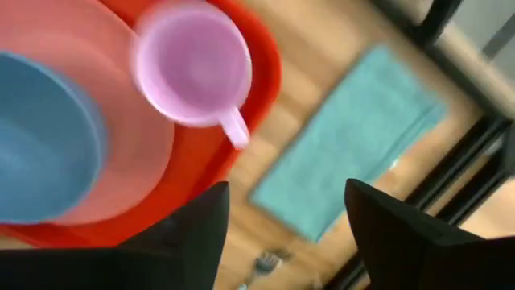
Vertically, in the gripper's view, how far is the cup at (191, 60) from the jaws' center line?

0.046 metres up.

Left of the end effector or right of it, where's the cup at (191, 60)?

Left.

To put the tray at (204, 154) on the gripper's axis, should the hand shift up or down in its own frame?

Down.

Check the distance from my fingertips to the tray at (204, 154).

0.214 metres.

